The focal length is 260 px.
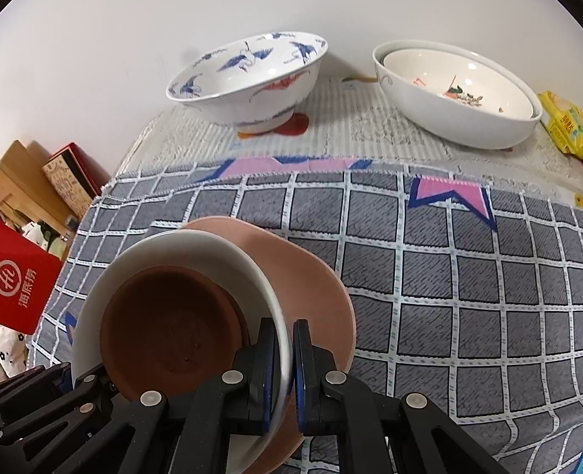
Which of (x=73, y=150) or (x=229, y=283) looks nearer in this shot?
(x=229, y=283)

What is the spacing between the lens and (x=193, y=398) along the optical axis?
0.203 feet

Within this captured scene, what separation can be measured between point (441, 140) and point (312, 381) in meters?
0.263

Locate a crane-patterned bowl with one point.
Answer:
(249, 80)

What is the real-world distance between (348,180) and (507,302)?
0.500 ft

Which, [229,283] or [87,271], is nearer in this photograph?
[229,283]

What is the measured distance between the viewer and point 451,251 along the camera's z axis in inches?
6.48

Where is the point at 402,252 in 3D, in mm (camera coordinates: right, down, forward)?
(78, 10, 173)

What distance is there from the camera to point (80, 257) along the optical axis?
233mm

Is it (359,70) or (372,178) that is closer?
(372,178)

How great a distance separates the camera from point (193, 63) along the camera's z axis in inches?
10.50

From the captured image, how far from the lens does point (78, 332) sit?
4.14 inches

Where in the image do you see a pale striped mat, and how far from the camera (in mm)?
[363,136], 244 mm

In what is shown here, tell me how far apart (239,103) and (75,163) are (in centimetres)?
54.2

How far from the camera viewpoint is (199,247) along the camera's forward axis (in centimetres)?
12.2

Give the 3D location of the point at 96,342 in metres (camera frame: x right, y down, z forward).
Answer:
(-0.113, 0.058, 0.111)

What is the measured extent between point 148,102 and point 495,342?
562 millimetres

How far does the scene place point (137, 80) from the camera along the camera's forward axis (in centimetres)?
33.8

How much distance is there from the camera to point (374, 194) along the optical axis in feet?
0.611
